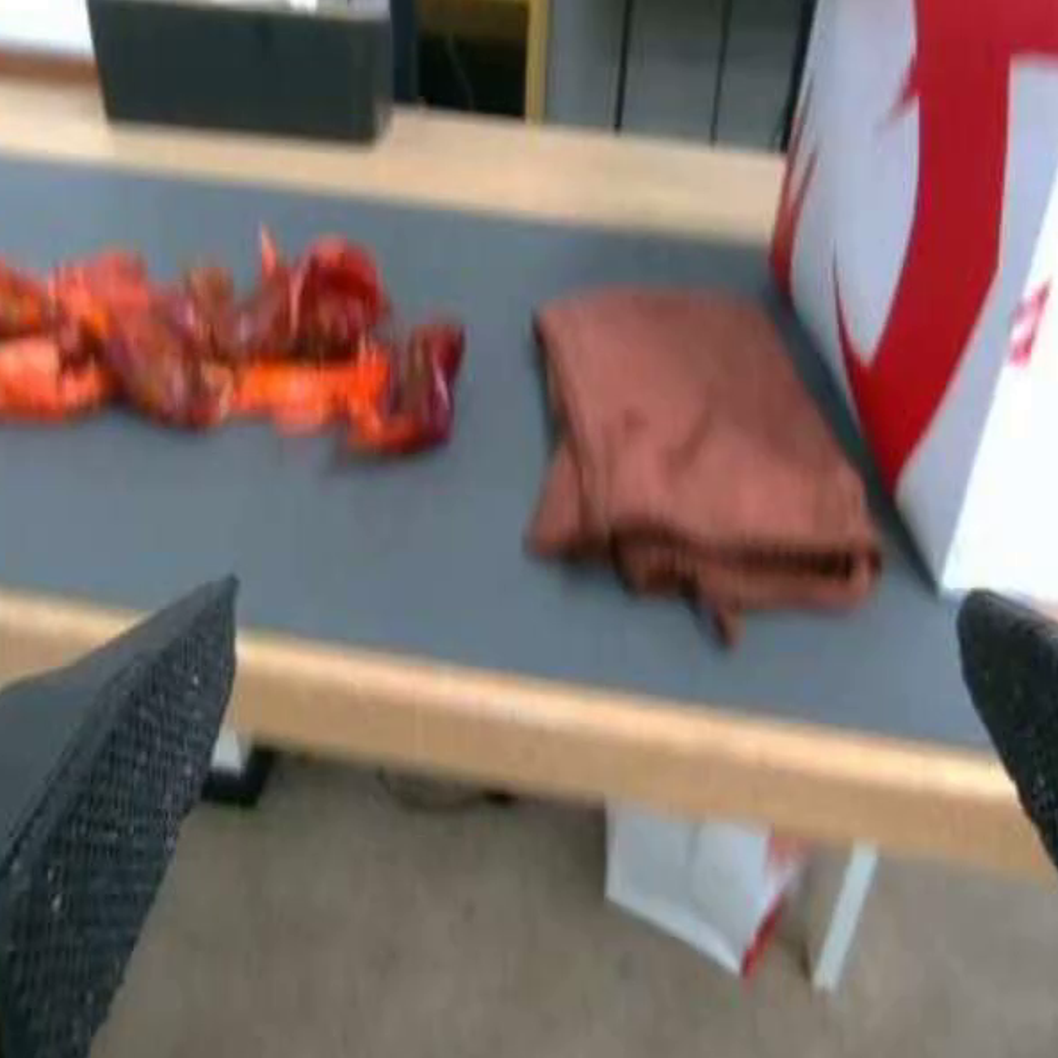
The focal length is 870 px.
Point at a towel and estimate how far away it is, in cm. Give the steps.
Position in the image: (699, 442)
Opposite edges: (552, 461), (860, 471)
Size in the image = sqrt((860 - 552)**2 + (471 - 461)**2) = 308 px
Physical size ~ 11.2 cm
Distance from the camera = focal length * physical size / size in the image = 870 * 11.2 / 308 = 31.6 cm
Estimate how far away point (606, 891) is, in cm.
116.8
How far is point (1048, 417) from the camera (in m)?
0.28
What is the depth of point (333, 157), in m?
0.68
